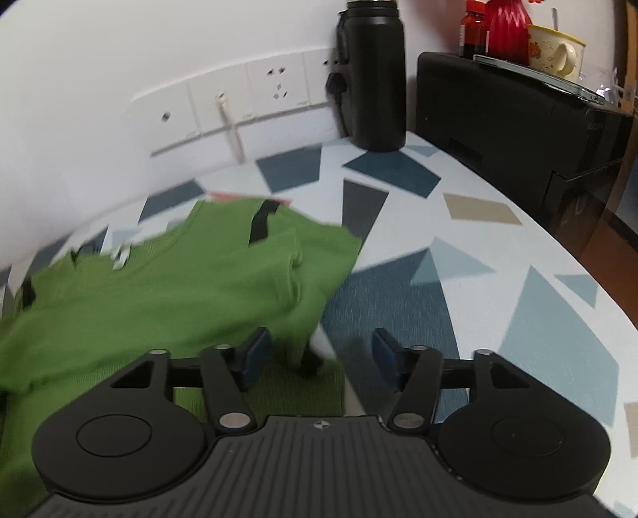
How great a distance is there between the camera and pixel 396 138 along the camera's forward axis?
0.39 m

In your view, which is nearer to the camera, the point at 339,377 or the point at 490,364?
the point at 490,364

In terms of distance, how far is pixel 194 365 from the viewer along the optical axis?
0.283 ft

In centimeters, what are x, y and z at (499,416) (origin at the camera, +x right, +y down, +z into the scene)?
(4.1, 3.4, 5.3)

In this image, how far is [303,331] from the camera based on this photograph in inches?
6.88

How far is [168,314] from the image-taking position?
7.59 inches

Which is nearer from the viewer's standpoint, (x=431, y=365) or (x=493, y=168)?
(x=431, y=365)

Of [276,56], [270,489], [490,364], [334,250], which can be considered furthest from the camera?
[276,56]

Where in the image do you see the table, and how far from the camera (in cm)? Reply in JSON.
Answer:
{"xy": [498, 279], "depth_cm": 21.9}

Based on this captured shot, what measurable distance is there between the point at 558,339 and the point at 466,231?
13.7 centimetres

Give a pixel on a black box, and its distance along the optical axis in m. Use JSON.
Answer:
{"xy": [518, 115], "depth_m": 0.254}

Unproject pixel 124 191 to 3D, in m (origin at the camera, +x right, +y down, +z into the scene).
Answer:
(-0.309, -0.118, 0.382)

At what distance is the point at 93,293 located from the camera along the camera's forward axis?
215 millimetres

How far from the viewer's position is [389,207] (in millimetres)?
301

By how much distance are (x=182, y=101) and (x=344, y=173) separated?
0.25 metres

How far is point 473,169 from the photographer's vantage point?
1.187 ft

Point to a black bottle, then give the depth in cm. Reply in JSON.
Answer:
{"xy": [373, 76], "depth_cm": 32.1}

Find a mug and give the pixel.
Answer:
(554, 50)

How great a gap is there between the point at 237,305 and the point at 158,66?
35.3cm

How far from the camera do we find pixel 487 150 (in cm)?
32.5

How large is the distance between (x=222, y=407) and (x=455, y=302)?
0.20 m
